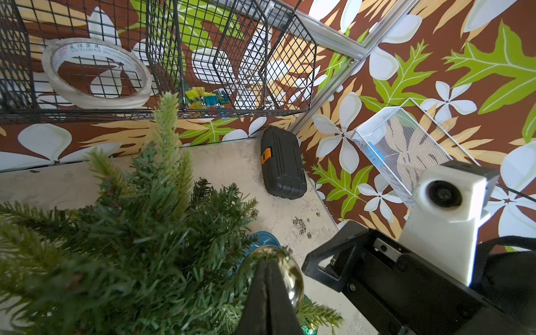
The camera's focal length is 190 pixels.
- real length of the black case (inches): 10
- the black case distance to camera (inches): 23
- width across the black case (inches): 6
